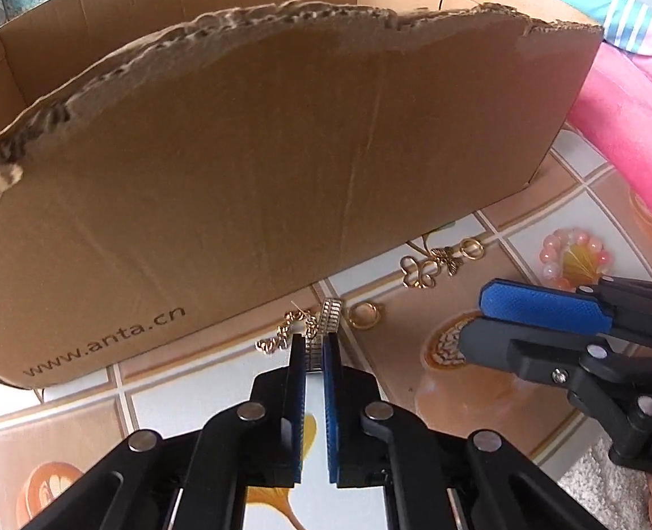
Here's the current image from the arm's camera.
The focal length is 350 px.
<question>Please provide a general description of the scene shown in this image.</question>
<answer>An open brown cardboard box with a torn upper edge stands on a surface covered with a tile-patterned print that includes pictures of coffee cups. Small gold-coloured jewellery items lie in front of the box, and a beaded pink ring-shaped item rests to the right. Black gripper jaws with blue pads hold a silver ribbed item, while another black gripper with a blue pad is visible at the right.</answer>
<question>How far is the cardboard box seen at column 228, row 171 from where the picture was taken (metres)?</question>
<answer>about 0.079 metres</answer>
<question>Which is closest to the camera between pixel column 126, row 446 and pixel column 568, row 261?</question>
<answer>pixel column 126, row 446</answer>
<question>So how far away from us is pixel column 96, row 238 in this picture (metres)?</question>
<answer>about 0.072 metres</answer>
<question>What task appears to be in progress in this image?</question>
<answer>Picking up small jewellery items.</answer>
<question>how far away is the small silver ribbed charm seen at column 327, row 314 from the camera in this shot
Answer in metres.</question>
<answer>about 0.141 metres</answer>
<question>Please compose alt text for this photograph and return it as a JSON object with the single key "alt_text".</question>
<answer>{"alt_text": "Black gripper jaws holding a silver ribbed item beside gold-coloured jewellery and an open cardboard box on a tile-patterned surface."}</answer>
